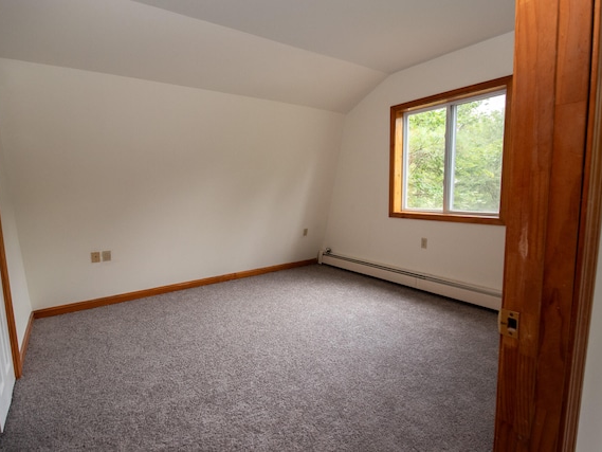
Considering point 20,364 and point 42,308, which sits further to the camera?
point 42,308

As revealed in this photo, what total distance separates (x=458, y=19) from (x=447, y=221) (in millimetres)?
1755

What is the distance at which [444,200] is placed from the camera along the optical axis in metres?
3.44

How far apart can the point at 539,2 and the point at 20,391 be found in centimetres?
269

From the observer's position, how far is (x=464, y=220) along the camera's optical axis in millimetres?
3167

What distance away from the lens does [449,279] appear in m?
3.32

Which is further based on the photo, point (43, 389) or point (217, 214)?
point (217, 214)

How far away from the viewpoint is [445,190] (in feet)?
11.3

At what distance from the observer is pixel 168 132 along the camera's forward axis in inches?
123

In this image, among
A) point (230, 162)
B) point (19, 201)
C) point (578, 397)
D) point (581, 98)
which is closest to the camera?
point (581, 98)

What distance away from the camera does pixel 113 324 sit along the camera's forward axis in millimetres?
2807

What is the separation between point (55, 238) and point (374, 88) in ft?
11.6

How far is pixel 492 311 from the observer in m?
2.94

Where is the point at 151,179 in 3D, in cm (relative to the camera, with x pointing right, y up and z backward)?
(-142, 44, -321)

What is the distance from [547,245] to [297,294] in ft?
10.2

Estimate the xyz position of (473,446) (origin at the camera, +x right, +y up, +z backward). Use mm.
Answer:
(754, -962, -1439)

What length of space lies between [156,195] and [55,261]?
101 cm

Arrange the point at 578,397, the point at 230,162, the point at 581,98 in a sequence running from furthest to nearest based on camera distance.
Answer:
the point at 230,162
the point at 578,397
the point at 581,98

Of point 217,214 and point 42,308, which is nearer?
point 42,308

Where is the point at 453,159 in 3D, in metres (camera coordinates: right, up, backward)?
(1.56, 0.68, -3.38)

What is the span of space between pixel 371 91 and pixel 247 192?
1.88 m

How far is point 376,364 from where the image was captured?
212cm

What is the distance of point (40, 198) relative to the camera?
275 centimetres
